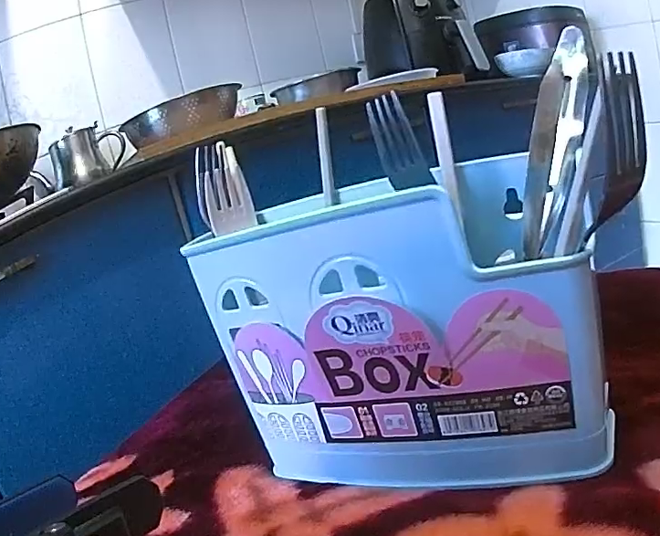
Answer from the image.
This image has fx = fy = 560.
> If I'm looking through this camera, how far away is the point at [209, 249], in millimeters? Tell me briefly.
The point at [209, 249] sits about 268 millimeters away.
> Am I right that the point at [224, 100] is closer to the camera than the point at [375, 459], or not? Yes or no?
no
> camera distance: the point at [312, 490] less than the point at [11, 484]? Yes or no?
yes
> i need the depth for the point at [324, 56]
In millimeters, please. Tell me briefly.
The point at [324, 56] sits about 1469 millimeters away.
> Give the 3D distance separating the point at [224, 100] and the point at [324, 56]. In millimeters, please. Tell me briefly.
It's about 631 millimeters.
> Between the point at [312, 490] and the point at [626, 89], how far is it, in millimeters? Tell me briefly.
Approximately 234 millimeters.
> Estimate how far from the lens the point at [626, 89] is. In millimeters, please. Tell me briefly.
Maybe 166 millimeters.
